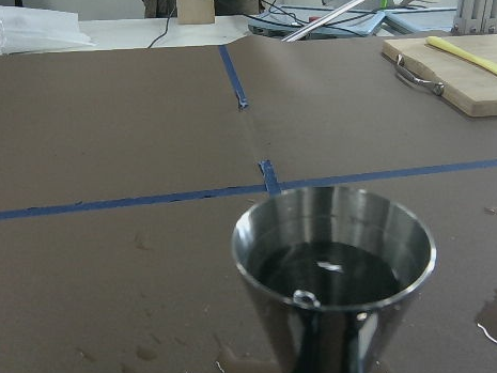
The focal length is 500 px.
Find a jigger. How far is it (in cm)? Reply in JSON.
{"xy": [334, 261], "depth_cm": 15.3}
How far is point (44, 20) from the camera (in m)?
1.063
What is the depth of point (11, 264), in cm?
28.7
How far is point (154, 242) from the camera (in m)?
0.307
